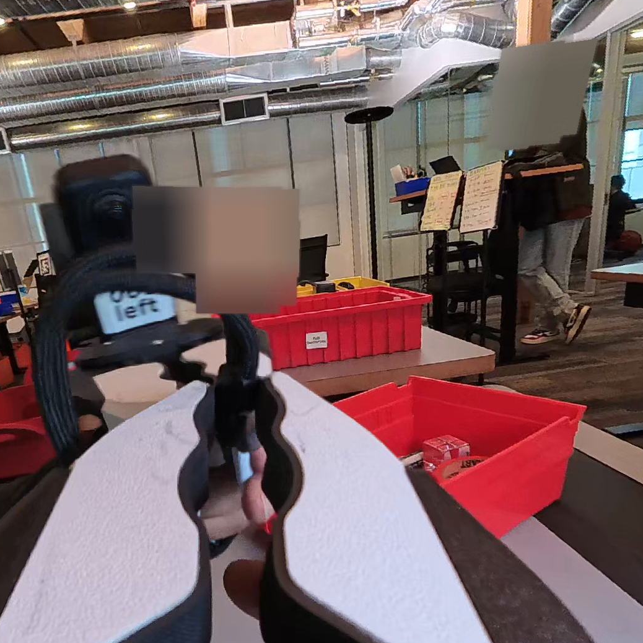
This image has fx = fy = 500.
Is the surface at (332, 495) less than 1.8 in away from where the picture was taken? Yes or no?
no
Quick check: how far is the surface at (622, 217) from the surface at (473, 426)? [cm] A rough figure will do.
586
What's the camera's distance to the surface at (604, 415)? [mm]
2671
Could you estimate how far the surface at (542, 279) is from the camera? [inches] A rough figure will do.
154
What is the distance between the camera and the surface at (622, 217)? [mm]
5730
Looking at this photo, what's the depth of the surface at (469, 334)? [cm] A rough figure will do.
410
